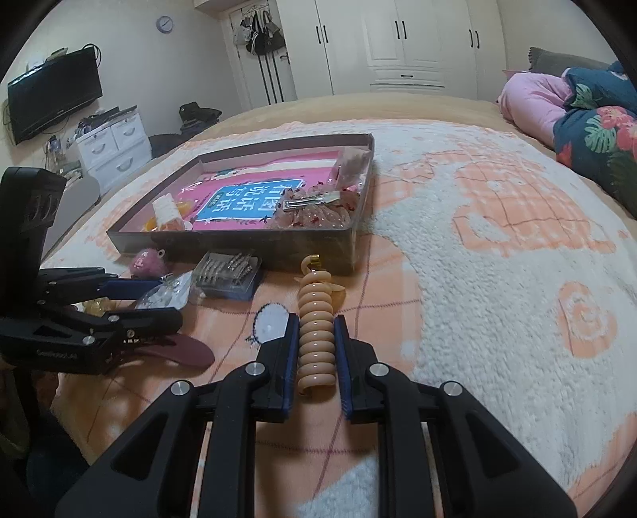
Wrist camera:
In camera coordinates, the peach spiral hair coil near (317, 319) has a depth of 118 mm.
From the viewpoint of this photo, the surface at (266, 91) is 2675 mm away.
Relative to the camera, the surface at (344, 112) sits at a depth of 678 mm.
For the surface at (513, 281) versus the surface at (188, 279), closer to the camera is the surface at (513, 281).
